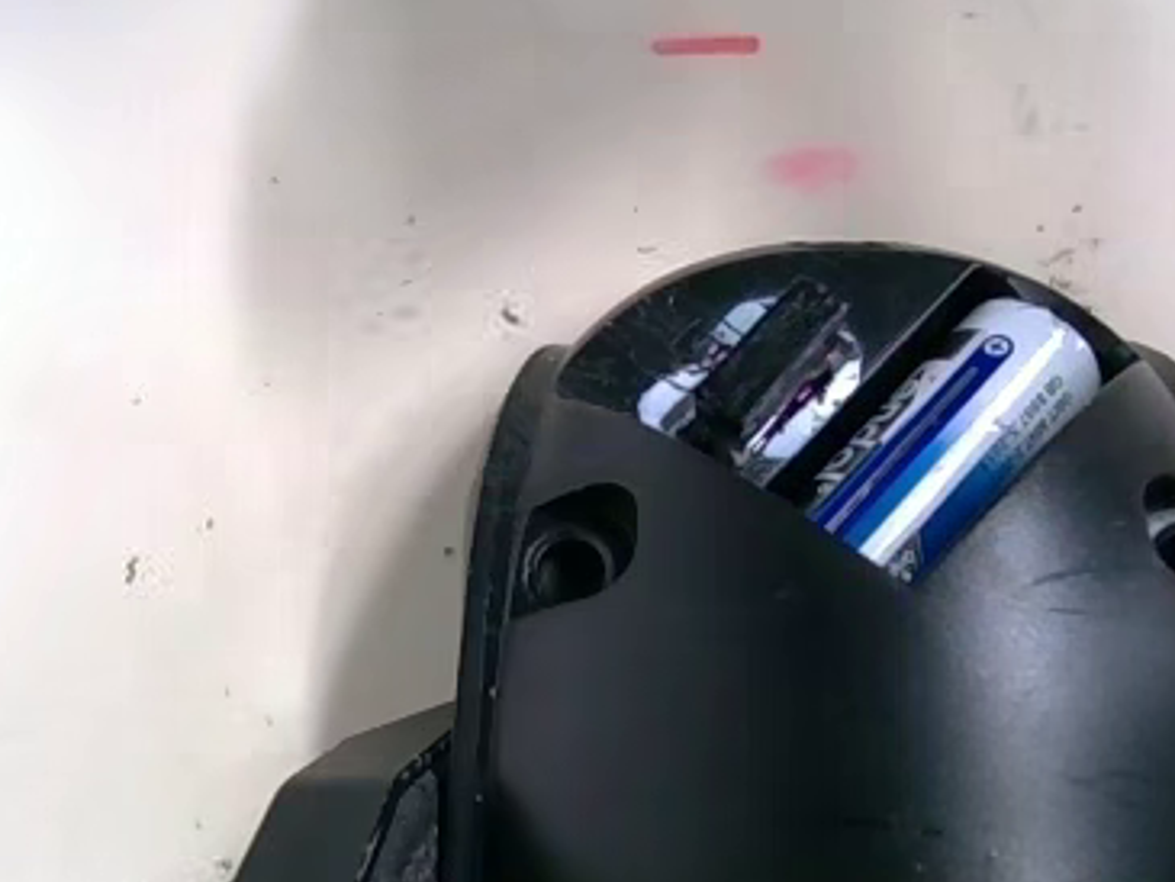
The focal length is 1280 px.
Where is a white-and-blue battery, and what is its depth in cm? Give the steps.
Position in the image: (957, 429)
Endpoints: (902, 384), (1009, 486)
Apparent size = sqrt((1009 - 902)^2 + (486 - 384)^2) = 148 px
Real size ≈ 1.1 cm
Depth = focal length * real size / apparent size = 1280 * 1.1 / 148 = 9.5 cm
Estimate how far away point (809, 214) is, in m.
0.131
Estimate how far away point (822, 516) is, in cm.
8.7
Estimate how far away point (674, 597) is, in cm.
8.3
